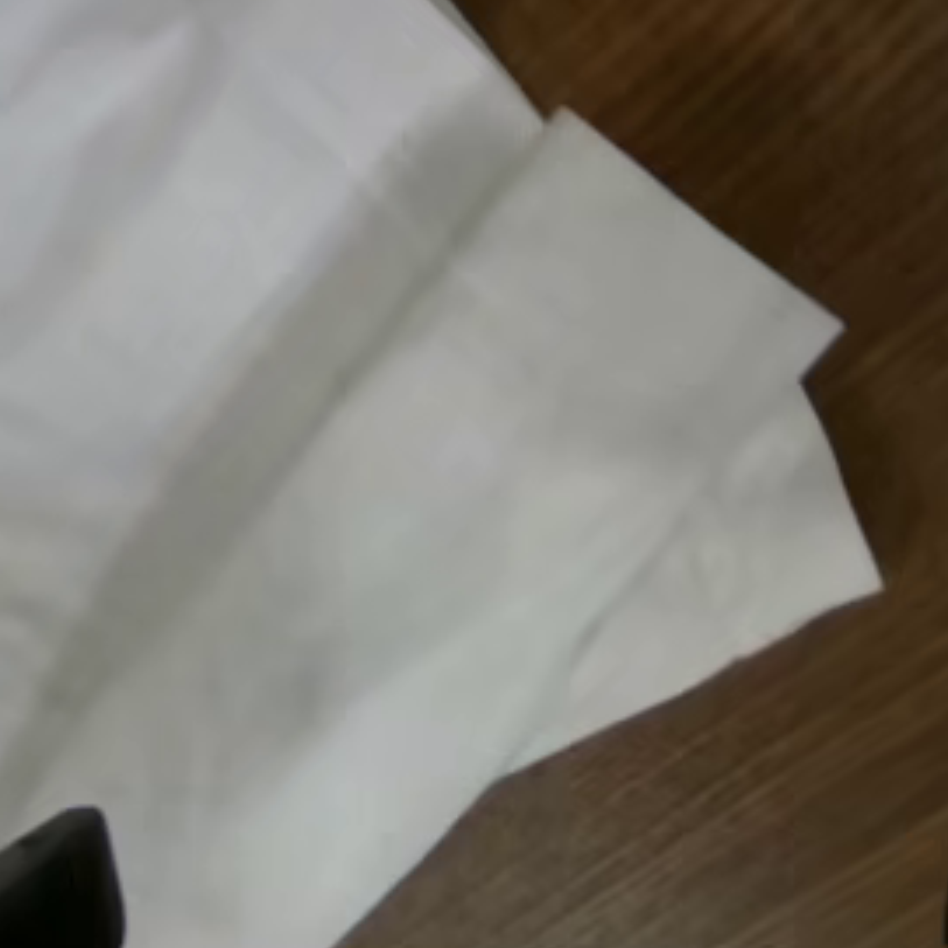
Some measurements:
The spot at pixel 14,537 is 0.0 inches above the table.
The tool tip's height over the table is 3.5 inches.
